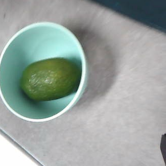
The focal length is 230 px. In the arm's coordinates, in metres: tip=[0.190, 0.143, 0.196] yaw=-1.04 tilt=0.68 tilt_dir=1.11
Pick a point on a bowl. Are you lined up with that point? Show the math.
Bowl: pixel (22, 50)
Spot straight below the gripper: (133, 136)
Offset right in the picture ≈ -0.141 m
Offset up in the picture ≈ 0.114 m
Picture right, in the arm's axes = (cos(yaw), sin(yaw)) = (cos(-1.04), sin(-1.04)) = (0.506, -0.862)
Picture up, in the arm's axes = (-sin(yaw), cos(yaw)) = (0.862, 0.506)
Move = offset right * picture right + offset up * picture up = -0.141 * (0.506, -0.862) + 0.114 * (0.862, 0.506) = (0.027, 0.179) m
New position = tip + move = (0.190, 0.143) + (0.027, 0.179) = (0.217, 0.322) m
Distance to move = sqrt(0.027^2 + 0.179^2) = 0.181 m
Lined up (within 0.02 m)? 0.181 >= 0.02, so no
